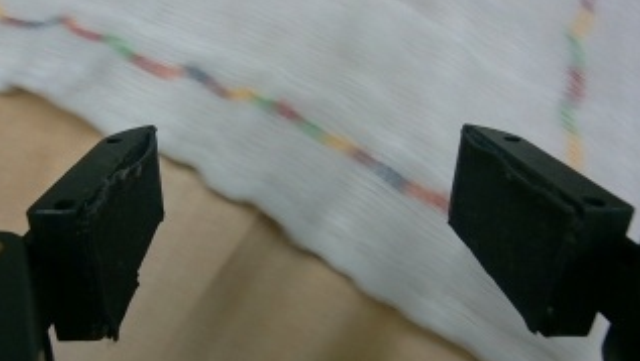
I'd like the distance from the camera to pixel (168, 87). That's 7.3 in.
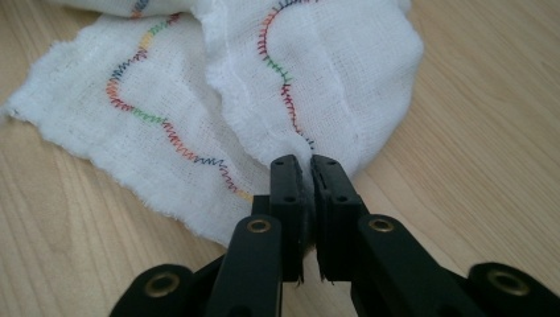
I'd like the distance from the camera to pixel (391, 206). That's 5.2 in.
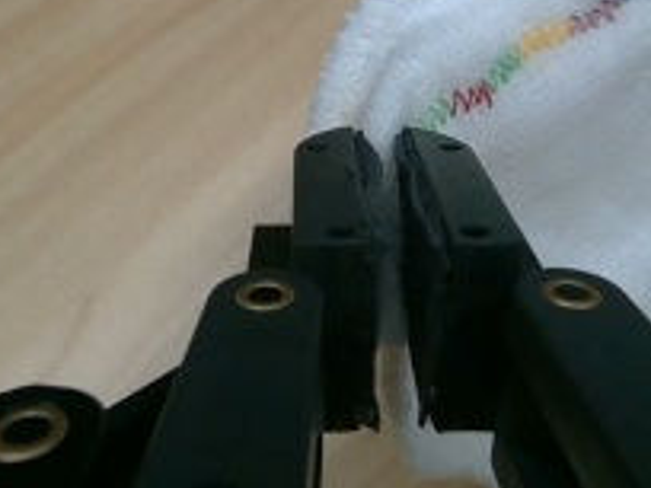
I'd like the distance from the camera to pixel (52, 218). That's 7.5 in.
